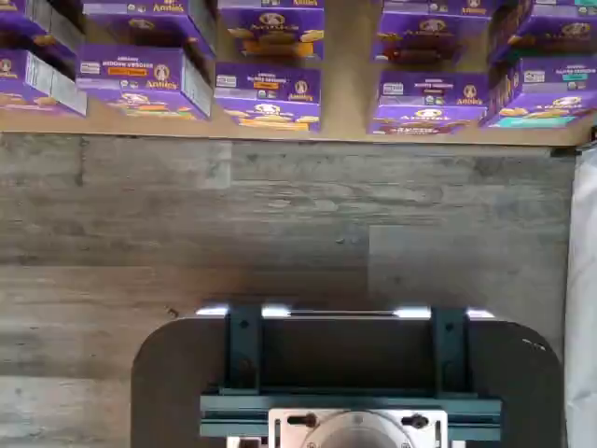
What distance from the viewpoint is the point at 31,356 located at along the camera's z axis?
1020 mm

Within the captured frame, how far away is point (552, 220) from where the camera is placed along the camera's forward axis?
0.99 m

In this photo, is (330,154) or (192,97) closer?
(192,97)

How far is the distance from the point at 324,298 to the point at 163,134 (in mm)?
395

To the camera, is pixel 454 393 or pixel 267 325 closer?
pixel 454 393

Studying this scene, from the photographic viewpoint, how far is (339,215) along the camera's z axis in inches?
39.50

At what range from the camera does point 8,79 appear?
0.74 metres

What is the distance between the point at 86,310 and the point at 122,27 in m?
0.50

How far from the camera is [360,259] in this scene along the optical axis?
39.47 inches

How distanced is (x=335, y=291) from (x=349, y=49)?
414 mm

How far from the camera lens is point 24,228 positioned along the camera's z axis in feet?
3.35

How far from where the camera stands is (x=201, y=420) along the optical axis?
610 mm

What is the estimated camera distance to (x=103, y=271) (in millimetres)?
1016

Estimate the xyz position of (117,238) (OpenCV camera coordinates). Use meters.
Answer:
(-0.341, 0.008, 1.015)

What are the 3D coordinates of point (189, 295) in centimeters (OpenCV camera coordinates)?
(-21.0, 11.0, 101.2)

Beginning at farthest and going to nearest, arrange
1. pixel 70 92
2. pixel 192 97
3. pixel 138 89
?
1. pixel 70 92
2. pixel 192 97
3. pixel 138 89

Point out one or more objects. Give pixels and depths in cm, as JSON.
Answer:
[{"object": "plank floor", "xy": [280, 225], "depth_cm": 100.7}]

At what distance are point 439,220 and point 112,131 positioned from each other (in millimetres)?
584
